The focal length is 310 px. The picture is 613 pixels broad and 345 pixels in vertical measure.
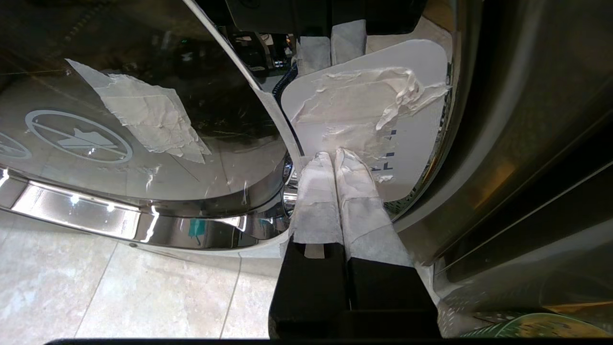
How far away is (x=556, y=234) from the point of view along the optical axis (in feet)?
0.743

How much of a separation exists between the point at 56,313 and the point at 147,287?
230 millimetres

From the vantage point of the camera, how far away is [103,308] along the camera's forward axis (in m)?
0.708

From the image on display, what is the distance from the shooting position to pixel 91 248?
77.8 centimetres

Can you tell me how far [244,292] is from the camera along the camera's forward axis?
672 millimetres

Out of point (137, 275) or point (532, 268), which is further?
point (137, 275)

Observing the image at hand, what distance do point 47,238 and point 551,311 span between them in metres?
1.068

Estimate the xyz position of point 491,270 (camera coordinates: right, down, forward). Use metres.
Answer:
(0.214, 0.113, 0.353)

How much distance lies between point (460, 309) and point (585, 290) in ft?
1.023

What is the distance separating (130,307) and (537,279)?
77.3 cm

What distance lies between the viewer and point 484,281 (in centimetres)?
38.4

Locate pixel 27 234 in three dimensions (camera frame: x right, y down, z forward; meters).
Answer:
(-0.756, 0.168, 0.827)

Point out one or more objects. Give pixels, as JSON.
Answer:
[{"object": "white tag", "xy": [412, 129]}]

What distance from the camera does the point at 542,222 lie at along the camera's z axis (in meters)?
0.234

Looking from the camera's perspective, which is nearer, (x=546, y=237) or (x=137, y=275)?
(x=546, y=237)

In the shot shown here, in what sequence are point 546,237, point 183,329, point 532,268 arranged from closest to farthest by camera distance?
point 546,237 < point 532,268 < point 183,329

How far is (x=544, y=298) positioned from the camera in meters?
0.323

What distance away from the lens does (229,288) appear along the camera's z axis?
26.78 inches
